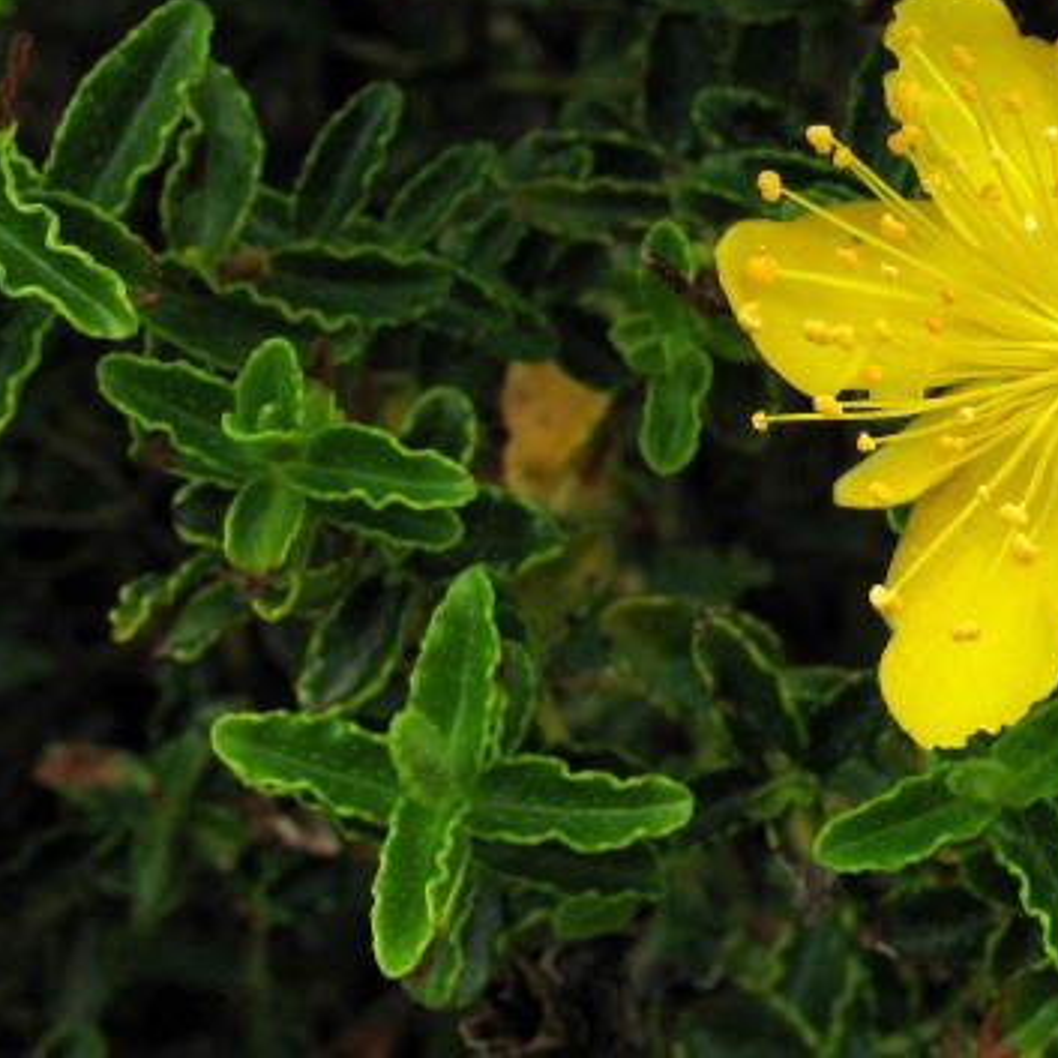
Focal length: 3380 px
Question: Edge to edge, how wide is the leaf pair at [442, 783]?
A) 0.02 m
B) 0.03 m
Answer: A)

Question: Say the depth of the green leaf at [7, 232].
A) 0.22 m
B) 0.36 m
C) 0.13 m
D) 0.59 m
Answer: C)

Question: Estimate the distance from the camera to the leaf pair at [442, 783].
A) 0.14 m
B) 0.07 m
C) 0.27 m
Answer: A)

